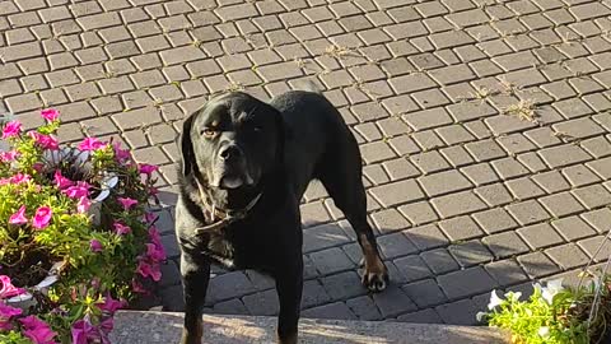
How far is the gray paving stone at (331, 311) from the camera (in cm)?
478.1
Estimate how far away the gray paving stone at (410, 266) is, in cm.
507.0
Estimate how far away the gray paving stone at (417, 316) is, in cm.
477.3
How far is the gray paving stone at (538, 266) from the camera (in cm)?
510.9
